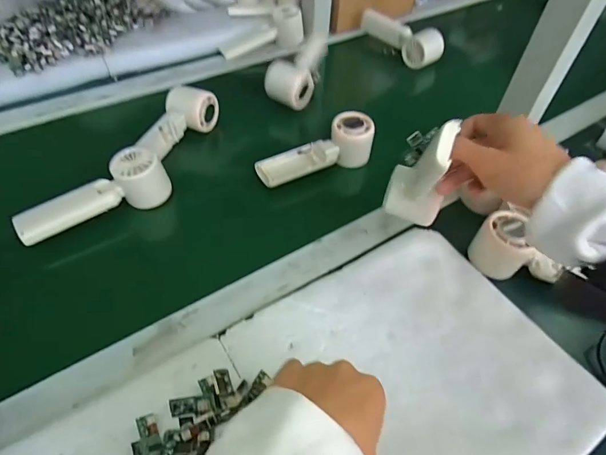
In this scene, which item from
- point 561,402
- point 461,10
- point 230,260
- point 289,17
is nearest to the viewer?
point 561,402

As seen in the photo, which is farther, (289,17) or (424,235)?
(289,17)

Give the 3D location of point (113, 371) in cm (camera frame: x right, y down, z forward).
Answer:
(-16.9, 12.8, 35.9)

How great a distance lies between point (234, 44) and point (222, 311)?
0.527 m

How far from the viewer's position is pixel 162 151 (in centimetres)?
55.1

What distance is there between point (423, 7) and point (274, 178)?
692mm

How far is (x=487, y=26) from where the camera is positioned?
97.8 cm

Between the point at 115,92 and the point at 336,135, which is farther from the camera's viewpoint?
the point at 115,92

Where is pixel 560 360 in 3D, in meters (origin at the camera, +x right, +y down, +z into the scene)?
(0.243, 0.126, 0.381)

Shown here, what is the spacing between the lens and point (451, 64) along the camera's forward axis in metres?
1.088

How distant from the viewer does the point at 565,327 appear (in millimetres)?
412

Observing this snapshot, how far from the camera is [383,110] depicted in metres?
0.857

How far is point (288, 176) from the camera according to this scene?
1.681 ft

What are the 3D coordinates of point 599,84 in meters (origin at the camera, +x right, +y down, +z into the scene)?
(0.825, -0.399, 1.123)

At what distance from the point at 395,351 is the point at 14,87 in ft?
2.128

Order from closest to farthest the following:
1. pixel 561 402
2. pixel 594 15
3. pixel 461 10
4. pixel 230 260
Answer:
pixel 561 402
pixel 594 15
pixel 230 260
pixel 461 10

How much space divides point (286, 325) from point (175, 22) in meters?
0.604

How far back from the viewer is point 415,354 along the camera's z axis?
0.370 m

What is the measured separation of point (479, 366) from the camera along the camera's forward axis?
37.1 centimetres

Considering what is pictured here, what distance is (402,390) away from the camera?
35.0cm

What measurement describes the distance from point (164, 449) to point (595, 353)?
1.310 ft

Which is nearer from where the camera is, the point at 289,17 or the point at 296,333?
the point at 296,333

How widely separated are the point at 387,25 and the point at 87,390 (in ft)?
2.409
